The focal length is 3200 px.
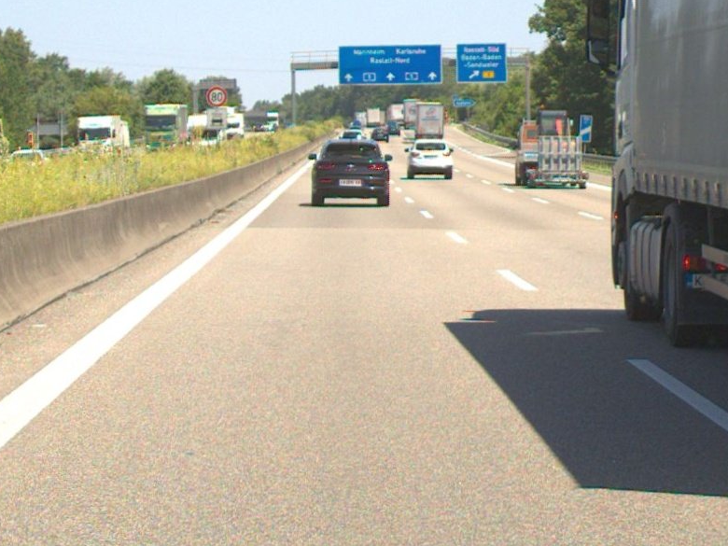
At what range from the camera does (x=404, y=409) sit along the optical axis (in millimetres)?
19742

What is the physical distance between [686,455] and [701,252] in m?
7.70

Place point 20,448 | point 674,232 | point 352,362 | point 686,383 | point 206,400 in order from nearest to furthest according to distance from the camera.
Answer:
point 20,448 < point 206,400 < point 686,383 < point 352,362 < point 674,232

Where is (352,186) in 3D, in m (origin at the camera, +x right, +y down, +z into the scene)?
(-0.30, -2.15, 79.46)

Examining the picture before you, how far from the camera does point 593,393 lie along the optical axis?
69.3 ft

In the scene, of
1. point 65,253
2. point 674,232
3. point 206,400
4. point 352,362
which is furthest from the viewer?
point 65,253

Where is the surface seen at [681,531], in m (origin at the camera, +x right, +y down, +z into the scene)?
(1.33, 1.07, 13.42)

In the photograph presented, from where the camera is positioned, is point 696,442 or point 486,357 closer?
point 696,442

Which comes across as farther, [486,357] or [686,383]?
[486,357]

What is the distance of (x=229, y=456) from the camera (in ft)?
54.3

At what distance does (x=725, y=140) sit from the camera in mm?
22316

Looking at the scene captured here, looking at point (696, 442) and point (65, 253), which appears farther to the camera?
point (65, 253)

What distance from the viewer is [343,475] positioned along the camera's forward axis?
15.7 metres

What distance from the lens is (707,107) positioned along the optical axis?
76.8 ft

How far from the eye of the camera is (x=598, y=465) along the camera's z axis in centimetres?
1631

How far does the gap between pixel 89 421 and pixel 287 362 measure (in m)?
5.43

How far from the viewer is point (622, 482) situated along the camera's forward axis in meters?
15.5

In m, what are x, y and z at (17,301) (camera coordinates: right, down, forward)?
(-2.93, 0.23, 27.07)

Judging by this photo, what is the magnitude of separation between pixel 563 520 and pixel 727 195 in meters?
8.45

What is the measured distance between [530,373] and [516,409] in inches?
122

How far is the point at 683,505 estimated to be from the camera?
14576 mm

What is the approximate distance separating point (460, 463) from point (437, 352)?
29.4ft

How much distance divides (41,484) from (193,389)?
20.0 ft
